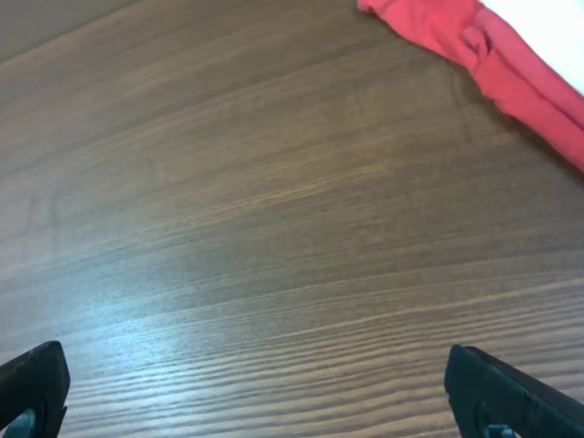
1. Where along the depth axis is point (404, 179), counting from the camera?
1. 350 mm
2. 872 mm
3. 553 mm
1
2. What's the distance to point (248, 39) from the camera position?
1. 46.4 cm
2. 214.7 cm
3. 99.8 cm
1
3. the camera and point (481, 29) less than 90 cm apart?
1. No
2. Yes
2
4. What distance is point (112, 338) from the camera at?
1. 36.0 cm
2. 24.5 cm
1
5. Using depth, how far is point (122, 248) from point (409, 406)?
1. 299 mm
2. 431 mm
1
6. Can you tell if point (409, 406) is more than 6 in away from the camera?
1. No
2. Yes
2
